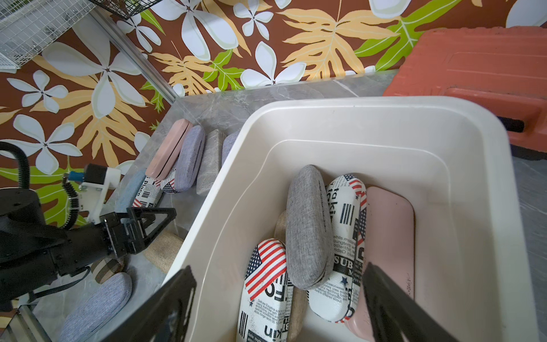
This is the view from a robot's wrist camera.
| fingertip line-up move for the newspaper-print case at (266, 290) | 0.8 cm to the left, 13.4 cm down. |
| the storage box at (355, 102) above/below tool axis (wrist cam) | 5.9 cm up. |
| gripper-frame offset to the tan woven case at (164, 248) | 21.8 cm to the left, 21.5 cm down, 21.4 cm forward. |
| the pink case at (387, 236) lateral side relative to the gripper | Right. |
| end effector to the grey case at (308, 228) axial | 9.9 cm. |
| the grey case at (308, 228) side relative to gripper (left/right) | Right. |
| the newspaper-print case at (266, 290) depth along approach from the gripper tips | 8.3 cm. |
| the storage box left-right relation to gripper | Right. |
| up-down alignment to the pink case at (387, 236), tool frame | 8.8 cm down. |
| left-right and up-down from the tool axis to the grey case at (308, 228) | 3.8 cm to the right, 5.8 cm down. |
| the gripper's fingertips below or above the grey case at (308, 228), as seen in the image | Below. |
